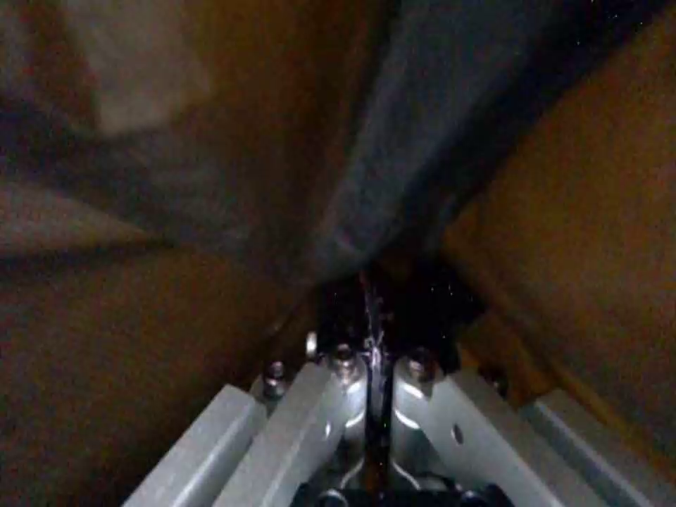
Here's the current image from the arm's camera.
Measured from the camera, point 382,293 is 0.121 meters away.
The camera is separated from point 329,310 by 0.117 meters.
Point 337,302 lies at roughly 0.119 meters from the camera.
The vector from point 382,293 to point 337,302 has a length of 0.016 meters.
